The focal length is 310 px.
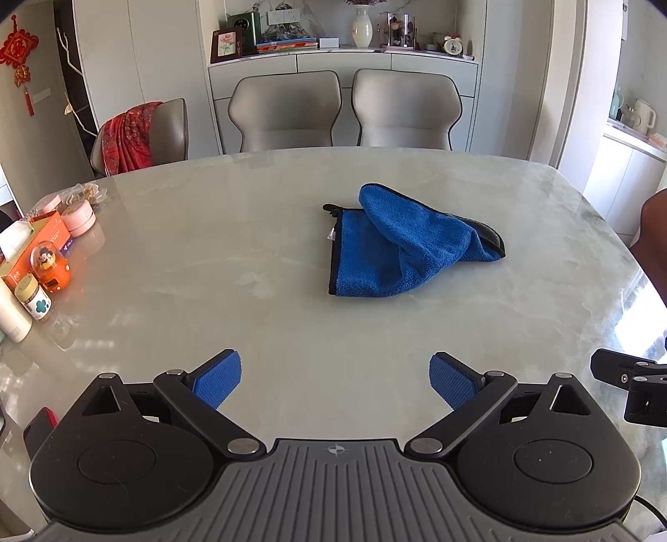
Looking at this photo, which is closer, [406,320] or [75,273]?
[406,320]

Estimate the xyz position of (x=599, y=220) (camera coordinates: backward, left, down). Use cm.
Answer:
(-48.7, -57.7, -13.4)

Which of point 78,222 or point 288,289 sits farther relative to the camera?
point 78,222

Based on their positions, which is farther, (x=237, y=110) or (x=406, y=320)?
(x=237, y=110)

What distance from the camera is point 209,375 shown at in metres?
0.105

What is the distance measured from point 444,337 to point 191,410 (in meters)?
0.296

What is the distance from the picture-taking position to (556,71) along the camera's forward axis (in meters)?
0.914

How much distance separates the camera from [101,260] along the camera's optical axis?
0.437 meters

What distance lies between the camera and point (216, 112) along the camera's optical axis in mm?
1285

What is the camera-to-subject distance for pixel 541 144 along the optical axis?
1.200 metres

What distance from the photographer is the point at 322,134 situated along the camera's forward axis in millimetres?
1160

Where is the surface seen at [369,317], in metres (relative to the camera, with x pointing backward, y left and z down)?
(-0.345, -0.040, 0.039)

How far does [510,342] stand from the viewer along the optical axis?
1.013 feet

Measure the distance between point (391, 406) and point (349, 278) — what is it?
0.161m

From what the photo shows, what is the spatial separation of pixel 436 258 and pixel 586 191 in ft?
5.506

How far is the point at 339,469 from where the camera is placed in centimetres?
5.4

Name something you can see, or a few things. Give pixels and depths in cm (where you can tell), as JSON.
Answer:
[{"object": "orange toy", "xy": [50, 267]}, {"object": "pink round tin", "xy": [79, 217], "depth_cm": 49.1}, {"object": "small jar", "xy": [35, 298]}, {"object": "orange box", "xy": [53, 229]}, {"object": "red cloth", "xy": [127, 139], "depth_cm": 92.6}, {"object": "marble table", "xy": [208, 267], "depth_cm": 41.3}]

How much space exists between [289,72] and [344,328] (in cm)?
129.9
